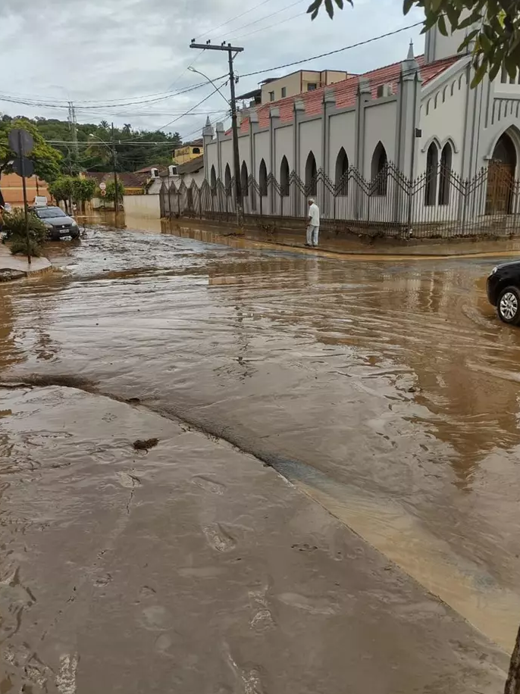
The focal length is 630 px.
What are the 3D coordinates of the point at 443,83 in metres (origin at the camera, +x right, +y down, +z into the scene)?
(7.05, -10.10, 24.01)

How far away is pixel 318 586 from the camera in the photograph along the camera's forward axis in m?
3.42

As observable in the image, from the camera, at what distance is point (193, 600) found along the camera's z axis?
331cm

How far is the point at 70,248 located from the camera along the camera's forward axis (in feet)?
83.9

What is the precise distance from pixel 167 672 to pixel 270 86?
6645 centimetres

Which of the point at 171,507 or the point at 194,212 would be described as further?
the point at 194,212

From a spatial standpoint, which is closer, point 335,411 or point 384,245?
point 335,411

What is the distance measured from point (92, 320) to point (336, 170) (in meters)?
20.1

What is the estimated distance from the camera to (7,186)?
233 feet

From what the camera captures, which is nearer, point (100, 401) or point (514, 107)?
point (100, 401)

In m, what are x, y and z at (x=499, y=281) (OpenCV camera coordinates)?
(3.91, -1.07, 10.24)

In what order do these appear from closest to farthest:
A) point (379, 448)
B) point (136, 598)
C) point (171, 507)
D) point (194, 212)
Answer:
point (136, 598) < point (171, 507) < point (379, 448) < point (194, 212)

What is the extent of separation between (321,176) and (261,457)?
25586 mm

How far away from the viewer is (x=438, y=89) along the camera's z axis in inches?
945

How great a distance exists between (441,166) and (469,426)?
21.4 metres

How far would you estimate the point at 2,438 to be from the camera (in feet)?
18.4

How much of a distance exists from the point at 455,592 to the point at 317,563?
78 cm

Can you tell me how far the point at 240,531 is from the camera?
157 inches

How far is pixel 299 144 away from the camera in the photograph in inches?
1220

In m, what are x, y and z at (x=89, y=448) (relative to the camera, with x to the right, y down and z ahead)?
(-1.45, 0.86, 5.34)

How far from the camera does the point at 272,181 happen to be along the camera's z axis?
33.7 meters

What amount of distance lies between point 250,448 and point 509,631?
2.63m

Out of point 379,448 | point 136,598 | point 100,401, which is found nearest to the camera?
point 136,598
